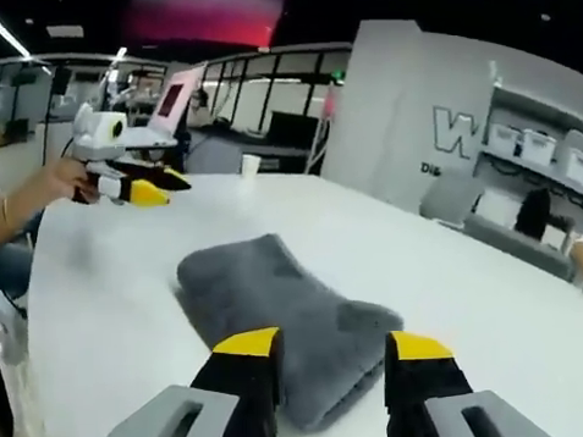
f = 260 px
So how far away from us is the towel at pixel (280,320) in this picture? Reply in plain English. It's about 23.7 centimeters away.
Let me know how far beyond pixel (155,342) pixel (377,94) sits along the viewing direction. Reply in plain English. Approximately 225.1 centimeters.
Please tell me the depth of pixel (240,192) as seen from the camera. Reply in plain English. 79.2 centimeters, roughly.
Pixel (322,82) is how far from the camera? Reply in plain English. 365.2 centimeters from the camera.
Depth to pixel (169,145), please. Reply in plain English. Around 65.6 centimeters.
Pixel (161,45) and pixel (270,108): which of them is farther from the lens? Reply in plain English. Looks like pixel (270,108).
